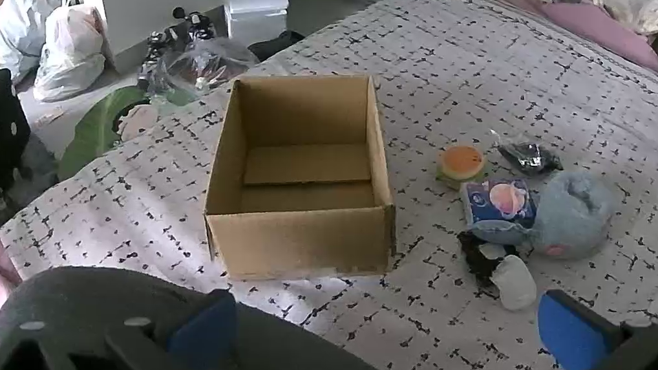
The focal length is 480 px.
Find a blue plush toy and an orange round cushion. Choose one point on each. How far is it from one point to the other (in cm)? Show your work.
Blue plush toy: pixel (573, 215), depth ≈ 42.5 cm
Orange round cushion: pixel (463, 165), depth ≈ 51.0 cm
Difference in the image plane ≈ 10.4 cm
Depth difference = 51.0 - 42.5 = 8.5 cm
Straight-line distance = √(difference in the image plane² + depth difference²) = √(10.4² + 8.5²) = 13.4 cm
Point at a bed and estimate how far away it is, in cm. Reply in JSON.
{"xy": [621, 110], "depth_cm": 64.7}
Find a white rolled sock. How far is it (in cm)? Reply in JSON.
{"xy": [514, 290], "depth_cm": 40.4}
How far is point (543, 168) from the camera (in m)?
0.518
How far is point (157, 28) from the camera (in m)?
1.391
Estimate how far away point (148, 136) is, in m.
0.532
